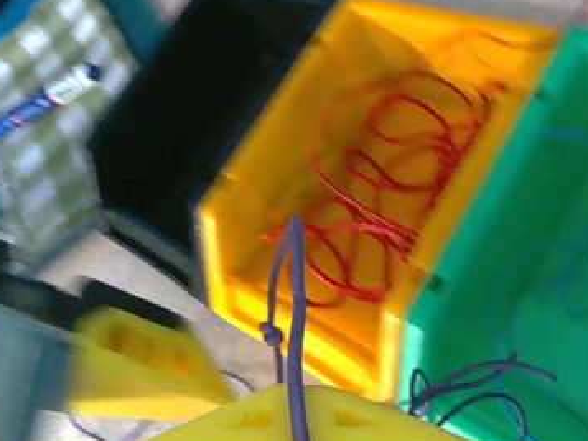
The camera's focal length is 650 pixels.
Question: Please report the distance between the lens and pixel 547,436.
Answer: 10.7 in

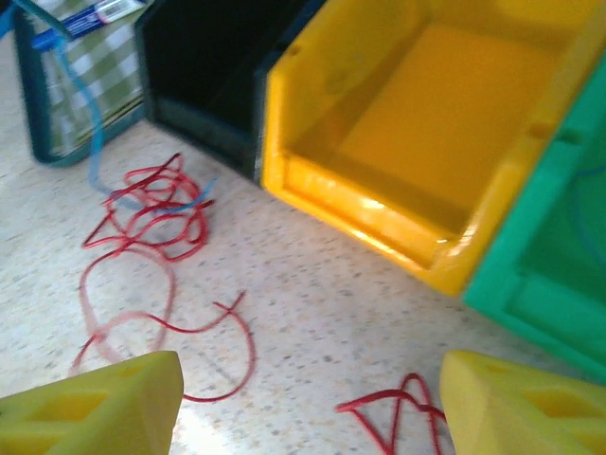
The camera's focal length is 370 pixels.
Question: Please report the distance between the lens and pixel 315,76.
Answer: 7.7 in

